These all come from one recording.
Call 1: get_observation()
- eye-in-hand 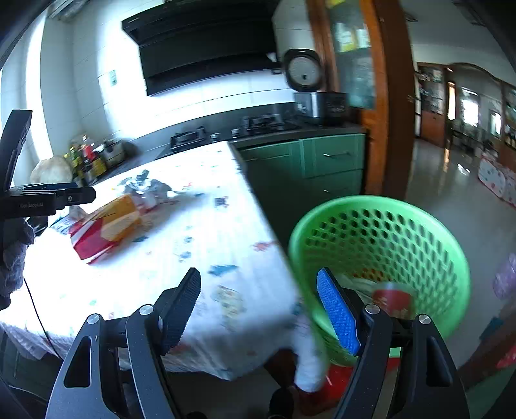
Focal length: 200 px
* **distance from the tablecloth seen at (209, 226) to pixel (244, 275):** 11.1 centimetres
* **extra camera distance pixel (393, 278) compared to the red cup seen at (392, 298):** 7.0 centimetres
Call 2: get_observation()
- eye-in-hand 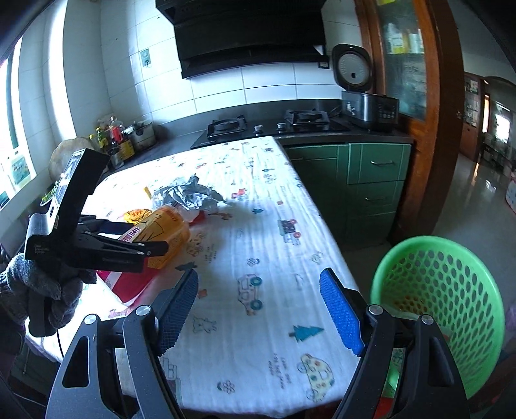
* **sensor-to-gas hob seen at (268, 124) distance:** 97.5 centimetres
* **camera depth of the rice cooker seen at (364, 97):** 68.8 centimetres
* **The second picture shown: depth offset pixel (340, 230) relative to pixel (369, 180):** 19.1 centimetres
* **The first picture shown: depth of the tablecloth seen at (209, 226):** 28.3 centimetres
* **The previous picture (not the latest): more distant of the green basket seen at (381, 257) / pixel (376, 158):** Pixel (376, 158)
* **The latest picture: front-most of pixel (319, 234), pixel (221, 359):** Pixel (221, 359)
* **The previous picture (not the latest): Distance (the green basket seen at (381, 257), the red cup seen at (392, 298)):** 10.2 centimetres
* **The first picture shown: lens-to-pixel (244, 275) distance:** 19.9 centimetres
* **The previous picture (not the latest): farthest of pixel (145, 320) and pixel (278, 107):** Pixel (278, 107)
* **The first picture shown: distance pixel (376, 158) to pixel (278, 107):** 74.5 centimetres
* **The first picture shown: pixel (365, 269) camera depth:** 37.3 centimetres
